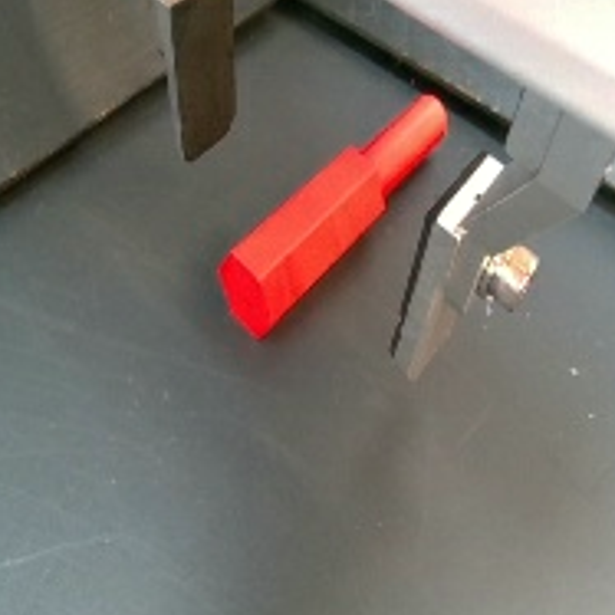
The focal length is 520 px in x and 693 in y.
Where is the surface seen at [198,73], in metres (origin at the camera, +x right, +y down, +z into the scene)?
(-0.034, -0.054, 0.158)

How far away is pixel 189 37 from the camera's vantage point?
0.490 feet

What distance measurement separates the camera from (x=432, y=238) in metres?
0.114

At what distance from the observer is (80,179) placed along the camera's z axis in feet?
0.601

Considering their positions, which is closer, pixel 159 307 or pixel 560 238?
pixel 159 307

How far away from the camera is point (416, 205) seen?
0.635 ft

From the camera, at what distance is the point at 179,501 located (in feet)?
0.417

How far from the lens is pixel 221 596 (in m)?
0.117

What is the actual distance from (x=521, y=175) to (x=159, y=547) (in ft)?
0.328

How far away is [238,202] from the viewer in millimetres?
185

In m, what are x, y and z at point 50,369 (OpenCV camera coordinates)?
(-0.074, 0.013, 0.142)

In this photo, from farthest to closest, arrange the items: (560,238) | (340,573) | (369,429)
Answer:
1. (560,238)
2. (369,429)
3. (340,573)

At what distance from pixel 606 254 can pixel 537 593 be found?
104mm

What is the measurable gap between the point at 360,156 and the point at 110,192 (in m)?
0.089

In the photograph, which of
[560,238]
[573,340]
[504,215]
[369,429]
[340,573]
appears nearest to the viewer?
[504,215]

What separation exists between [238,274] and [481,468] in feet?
0.255

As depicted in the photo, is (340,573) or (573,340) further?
(573,340)

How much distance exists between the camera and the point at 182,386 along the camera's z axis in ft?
0.473

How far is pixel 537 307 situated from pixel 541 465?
0.045 metres

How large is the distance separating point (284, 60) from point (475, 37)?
0.174 metres

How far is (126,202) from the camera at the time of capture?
179mm

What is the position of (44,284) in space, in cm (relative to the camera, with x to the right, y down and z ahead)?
(-8.4, -0.6, 15.7)

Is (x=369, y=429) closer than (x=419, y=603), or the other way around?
(x=419, y=603)
